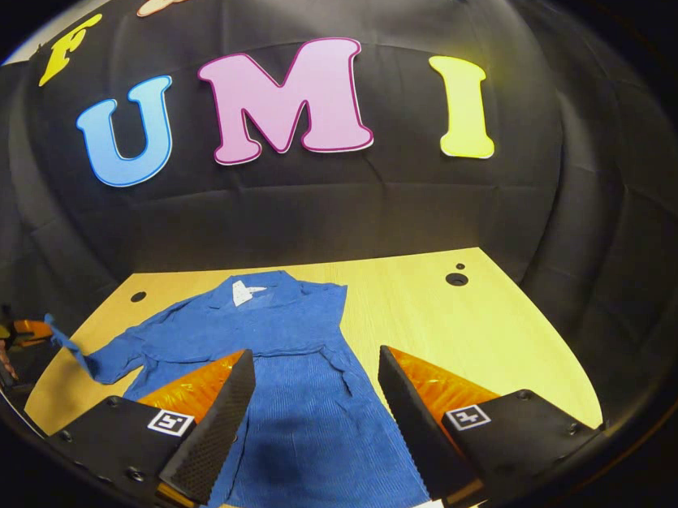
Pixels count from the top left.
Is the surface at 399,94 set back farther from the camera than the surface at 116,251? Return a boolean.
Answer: False
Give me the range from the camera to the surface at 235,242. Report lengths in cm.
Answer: 66.2 centimeters.
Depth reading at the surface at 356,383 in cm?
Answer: 34.0 centimeters.
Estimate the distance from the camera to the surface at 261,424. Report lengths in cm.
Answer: 27.7 centimeters.
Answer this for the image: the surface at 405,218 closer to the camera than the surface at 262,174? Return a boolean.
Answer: False
